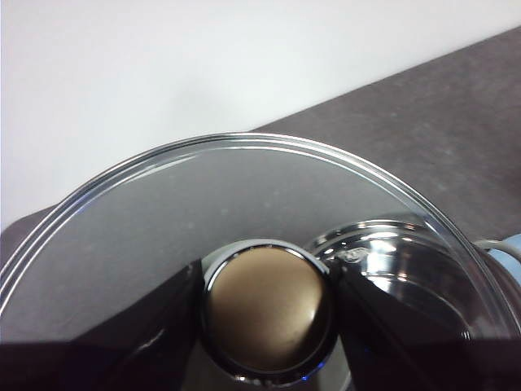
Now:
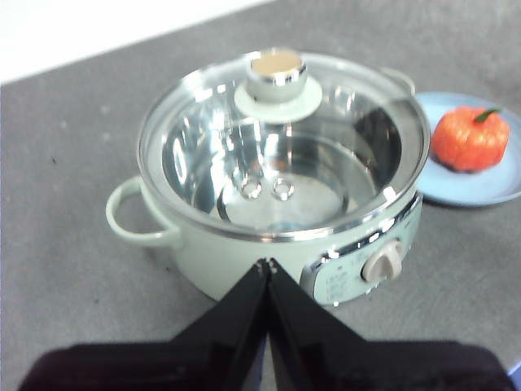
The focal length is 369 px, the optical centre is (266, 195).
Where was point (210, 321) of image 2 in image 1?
on the gripper
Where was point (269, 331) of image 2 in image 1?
on the gripper
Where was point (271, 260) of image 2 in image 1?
on the gripper
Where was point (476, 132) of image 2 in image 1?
out of view
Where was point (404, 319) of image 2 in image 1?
out of view
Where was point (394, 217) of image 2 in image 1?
out of view
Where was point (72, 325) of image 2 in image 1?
out of view
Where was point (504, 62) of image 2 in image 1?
out of view
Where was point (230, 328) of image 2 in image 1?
on the gripper
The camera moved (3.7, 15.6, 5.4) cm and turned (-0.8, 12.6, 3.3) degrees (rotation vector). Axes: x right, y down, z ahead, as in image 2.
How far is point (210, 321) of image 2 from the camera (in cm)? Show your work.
Same point in image 1: it moves with the camera, so can't triangulate
Estimated depth ≈ 8.7 cm
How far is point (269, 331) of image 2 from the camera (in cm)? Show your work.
Same point in image 1: it moves with the camera, so can't triangulate
Estimated depth ≈ 11.7 cm
